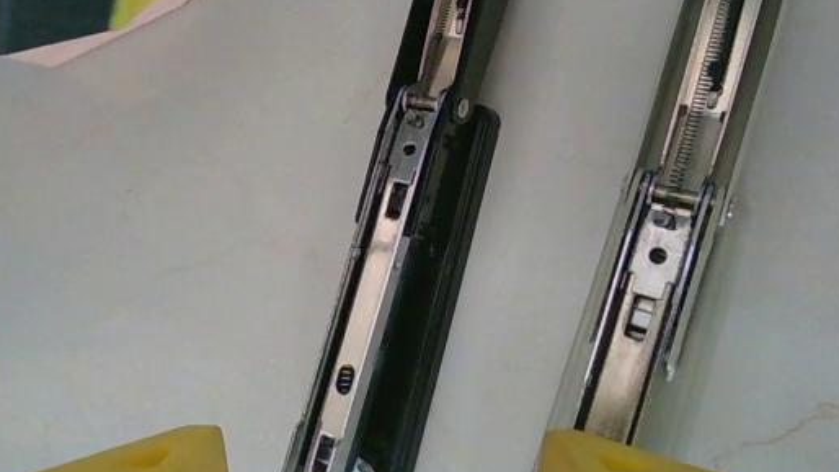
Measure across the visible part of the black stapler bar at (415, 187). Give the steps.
True size ≈ 3.8 cm
Endpoints: (366, 174), (480, 205)
Apparent size = √((480 − 366)² + (205 − 174)²) = 118 px
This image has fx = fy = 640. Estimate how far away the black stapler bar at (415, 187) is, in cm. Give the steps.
Distance from the camera = focal length × true size ÷ apparent size = 640 × 3.8 ÷ 118 = 20.6 cm
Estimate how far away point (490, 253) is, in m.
0.20
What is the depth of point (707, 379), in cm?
17.0
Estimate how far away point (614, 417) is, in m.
0.15
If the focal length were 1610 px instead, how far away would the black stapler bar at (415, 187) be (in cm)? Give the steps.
Distance from the camera = focal length × true size ÷ apparent size = 1610 × 3.8 ÷ 118 = 51.8 cm
